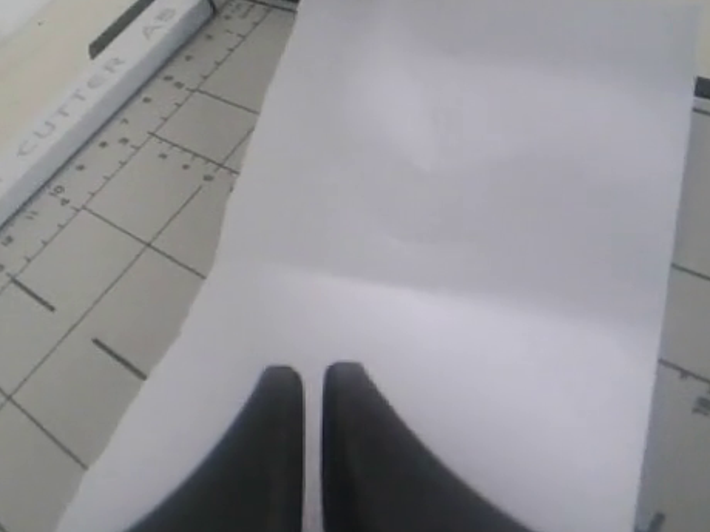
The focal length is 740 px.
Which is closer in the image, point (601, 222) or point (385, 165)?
point (601, 222)

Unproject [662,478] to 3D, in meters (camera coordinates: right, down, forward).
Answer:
(0.053, 0.036, 0.134)

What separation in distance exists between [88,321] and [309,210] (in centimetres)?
6.4

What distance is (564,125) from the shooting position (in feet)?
0.574

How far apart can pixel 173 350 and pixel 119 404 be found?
1.7 centimetres

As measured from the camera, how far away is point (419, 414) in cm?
14.7

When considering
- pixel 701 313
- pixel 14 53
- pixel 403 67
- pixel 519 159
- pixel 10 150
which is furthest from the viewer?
pixel 14 53

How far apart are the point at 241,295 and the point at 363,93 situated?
0.063 m

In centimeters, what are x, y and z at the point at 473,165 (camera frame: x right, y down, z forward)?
(2.8, -2.4, 17.6)

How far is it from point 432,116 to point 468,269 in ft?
0.151

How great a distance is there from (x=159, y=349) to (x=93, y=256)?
0.134ft

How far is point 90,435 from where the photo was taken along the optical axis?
0.553 ft

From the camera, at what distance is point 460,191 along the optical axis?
0.173 m

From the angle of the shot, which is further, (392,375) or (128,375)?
(128,375)

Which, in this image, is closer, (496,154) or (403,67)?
(496,154)

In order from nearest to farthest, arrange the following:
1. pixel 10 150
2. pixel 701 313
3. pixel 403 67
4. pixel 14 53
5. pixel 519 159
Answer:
pixel 701 313 → pixel 519 159 → pixel 403 67 → pixel 10 150 → pixel 14 53

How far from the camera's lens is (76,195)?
8.50 inches

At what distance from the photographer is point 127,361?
17.8 centimetres

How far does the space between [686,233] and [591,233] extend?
1.8cm

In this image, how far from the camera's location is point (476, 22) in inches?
7.84

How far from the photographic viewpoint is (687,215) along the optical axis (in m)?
0.159

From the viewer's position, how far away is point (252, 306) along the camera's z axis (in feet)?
0.569

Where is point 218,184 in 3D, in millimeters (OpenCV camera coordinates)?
(-38, -23, 204)
